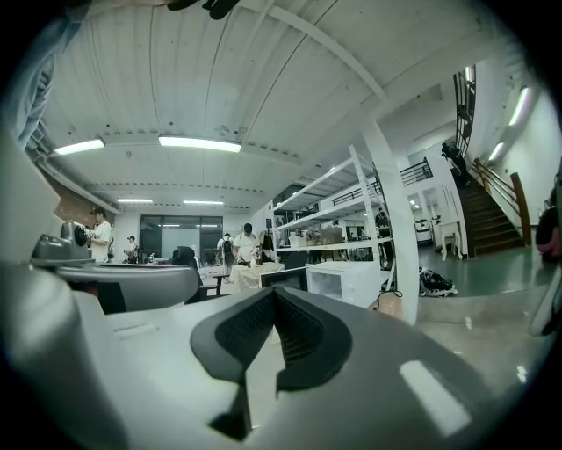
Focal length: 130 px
Prompt: 300 cm: is pixel x=342, y=171 farther than that from the camera? Write 1 for yes and 0 for no.
Response: 0

Prompt: 600 cm: is pixel x=203, y=257 farther than that from the camera? Write 1 for yes and 0 for no.
Response: 0

Prompt: 200 cm: is pixel x=296, y=170 farther than that from the camera? Write 1 for yes and 0 for no.
Response: 1

